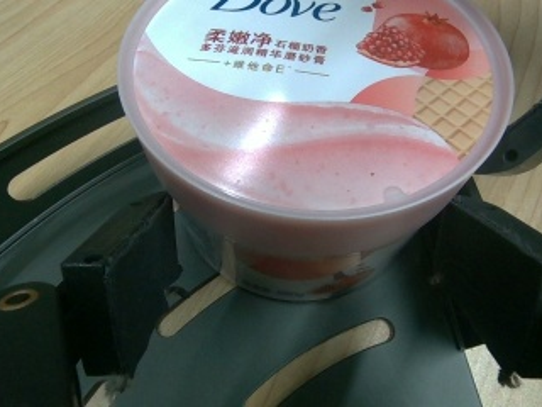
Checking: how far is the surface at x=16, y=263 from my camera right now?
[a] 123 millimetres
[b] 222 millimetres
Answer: a
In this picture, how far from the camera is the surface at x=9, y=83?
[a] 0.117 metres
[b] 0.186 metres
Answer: b
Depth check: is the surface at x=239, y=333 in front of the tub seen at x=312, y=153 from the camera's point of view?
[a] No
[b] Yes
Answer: a
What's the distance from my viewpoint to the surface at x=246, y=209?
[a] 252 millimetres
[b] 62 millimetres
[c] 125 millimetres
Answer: b
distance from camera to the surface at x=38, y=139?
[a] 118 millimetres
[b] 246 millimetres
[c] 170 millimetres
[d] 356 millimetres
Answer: a
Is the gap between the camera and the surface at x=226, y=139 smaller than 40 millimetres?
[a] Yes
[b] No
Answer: b
